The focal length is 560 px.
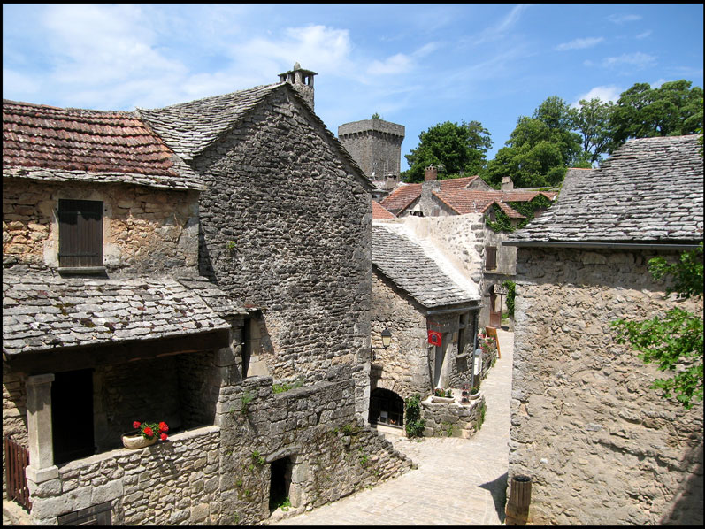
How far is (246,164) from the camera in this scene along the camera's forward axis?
1138 centimetres

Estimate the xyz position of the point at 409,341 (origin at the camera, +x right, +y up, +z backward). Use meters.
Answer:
(1.71, -2.32, -16.81)

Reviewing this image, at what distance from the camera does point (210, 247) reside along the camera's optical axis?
10.8 meters

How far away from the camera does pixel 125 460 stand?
7846mm

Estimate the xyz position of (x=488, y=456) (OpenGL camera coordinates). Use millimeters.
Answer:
(3421, -4810, -13950)

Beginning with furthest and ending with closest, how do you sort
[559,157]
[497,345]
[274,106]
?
[559,157] > [497,345] > [274,106]

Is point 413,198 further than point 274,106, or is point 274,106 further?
point 413,198

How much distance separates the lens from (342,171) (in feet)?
43.9

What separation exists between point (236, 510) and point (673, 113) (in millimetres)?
47040

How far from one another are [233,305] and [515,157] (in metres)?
48.1

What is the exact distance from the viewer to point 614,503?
8427 millimetres

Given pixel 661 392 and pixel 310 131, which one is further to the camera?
pixel 310 131

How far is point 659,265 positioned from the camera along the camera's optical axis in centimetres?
664

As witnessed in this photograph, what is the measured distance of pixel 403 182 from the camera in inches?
2175

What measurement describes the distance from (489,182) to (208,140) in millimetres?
45809

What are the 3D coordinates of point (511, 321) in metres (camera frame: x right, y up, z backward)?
(8.68, -3.11, -30.27)

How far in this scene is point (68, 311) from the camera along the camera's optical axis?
7706mm

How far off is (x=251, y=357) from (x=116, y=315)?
416 cm

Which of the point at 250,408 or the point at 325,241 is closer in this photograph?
the point at 250,408

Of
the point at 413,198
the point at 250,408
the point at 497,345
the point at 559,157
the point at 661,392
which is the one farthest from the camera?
the point at 559,157

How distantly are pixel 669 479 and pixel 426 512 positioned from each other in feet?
13.9

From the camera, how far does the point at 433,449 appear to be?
48.5 ft

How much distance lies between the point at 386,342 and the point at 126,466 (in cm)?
969
